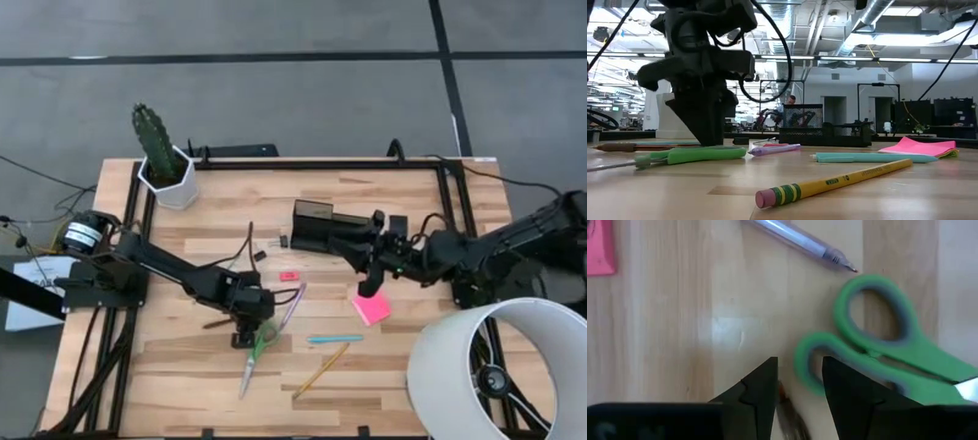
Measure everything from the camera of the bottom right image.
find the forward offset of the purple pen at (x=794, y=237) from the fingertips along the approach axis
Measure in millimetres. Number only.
22
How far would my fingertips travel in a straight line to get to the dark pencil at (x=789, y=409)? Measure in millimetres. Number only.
26
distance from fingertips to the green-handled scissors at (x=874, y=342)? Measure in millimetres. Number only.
41
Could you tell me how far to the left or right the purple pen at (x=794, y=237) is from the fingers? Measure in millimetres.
left by 4
